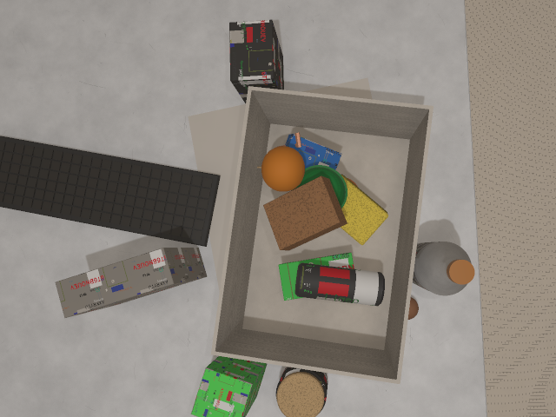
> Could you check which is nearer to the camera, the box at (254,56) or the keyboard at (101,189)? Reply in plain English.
The box is the nearer one.
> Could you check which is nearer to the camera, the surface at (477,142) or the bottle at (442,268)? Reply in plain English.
The bottle at (442,268) is the nearer one.
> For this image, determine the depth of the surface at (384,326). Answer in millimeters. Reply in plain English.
965mm, roughly.
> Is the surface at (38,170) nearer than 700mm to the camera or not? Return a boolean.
False
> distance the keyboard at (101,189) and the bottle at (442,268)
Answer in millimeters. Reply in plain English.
The distance is about 627mm.
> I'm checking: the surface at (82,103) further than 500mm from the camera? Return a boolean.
True
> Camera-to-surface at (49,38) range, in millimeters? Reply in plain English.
Somewhere near 1075mm.
